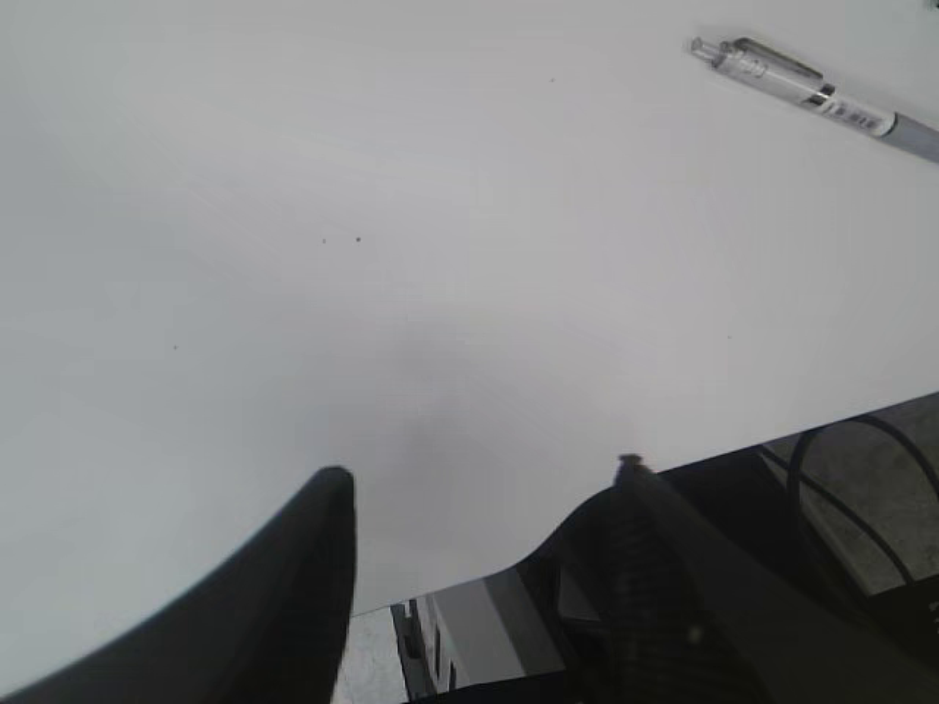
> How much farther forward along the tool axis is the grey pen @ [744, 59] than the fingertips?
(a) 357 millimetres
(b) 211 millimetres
b
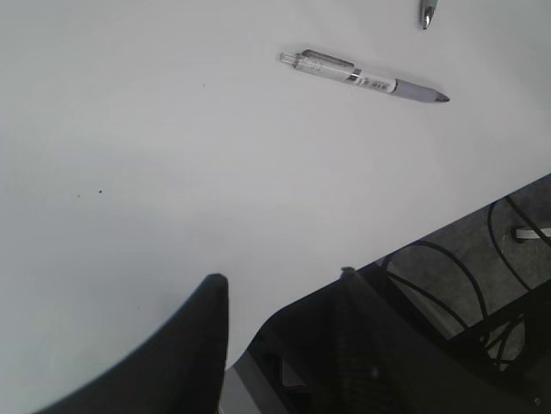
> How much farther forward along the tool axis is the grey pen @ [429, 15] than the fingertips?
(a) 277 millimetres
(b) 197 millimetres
a
